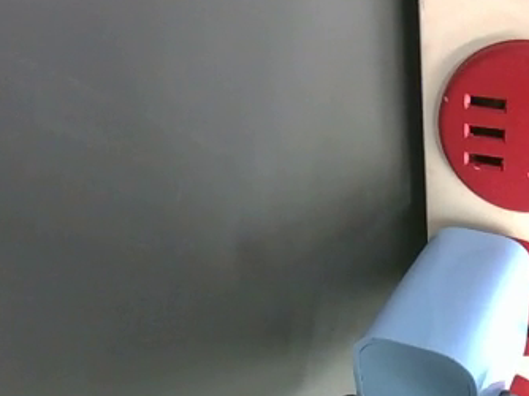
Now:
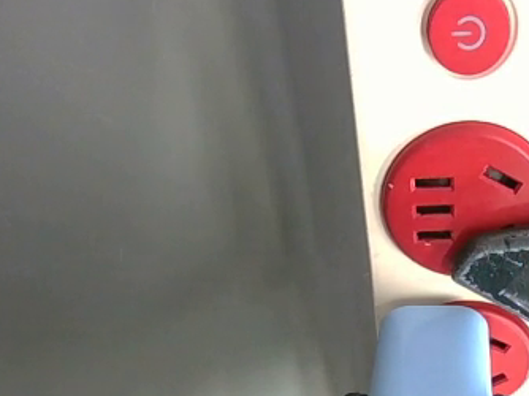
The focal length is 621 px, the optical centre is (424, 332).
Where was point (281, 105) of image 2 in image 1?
[309, 275]
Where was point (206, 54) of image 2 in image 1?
[237, 240]
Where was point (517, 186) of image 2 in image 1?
moved
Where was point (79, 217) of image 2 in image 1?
out of view
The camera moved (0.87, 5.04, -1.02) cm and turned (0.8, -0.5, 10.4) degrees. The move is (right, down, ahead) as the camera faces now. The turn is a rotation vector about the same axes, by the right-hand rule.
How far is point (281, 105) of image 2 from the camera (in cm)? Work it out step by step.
Match in image 1: (309, 275)
Lens distortion: small
Without the rotation = (309, 275) rotated by (-0.8, 0.5, -10.4) degrees = (307, 305)
Shift in y = 305 - 105 = 200 px
Pixels from centre = 305 - 332 = -27 px
Depth = (focal length * move down - pixels from centre * move ahead) / shift = (621 * 5.04 - (-27) * (-1.02)) / 200 = (3129.84 - 27.54) / 200 = 3102.3 / 200 = 15.5 cm
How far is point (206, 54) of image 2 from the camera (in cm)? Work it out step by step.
Match in image 1: (237, 240)
Lens distortion: small
Without the rotation = (237, 240) rotated by (-0.8, 0.5, -10.4) degrees = (230, 284)
Shift in y = 284 - 54 = 230 px
Pixels from centre = 284 - 332 = -48 px
Depth = (focal length * move down - pixels from centre * move ahead) / shift = (621 * 5.04 - (-48) * (-1.02)) / 230 = (3129.84 - 48.96) / 230 = 3080.88 / 230 = 13.4 cm
